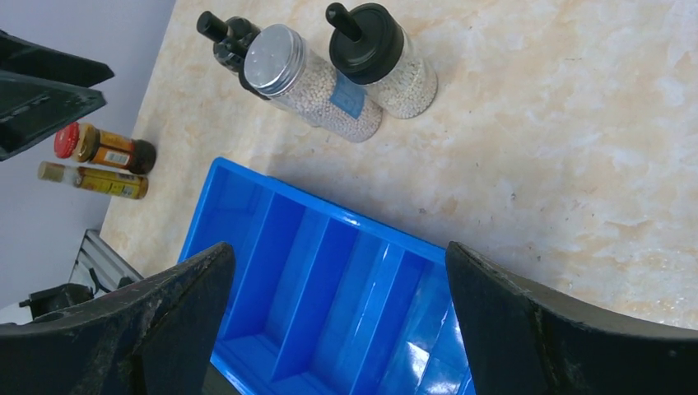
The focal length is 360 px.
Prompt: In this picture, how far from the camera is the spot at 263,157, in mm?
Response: 495

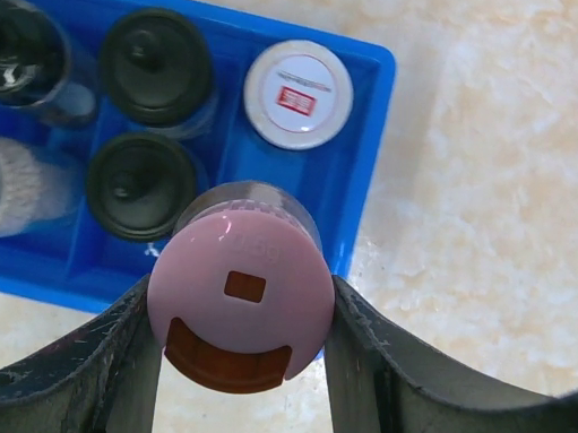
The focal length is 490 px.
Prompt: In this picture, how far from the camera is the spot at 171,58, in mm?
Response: 257

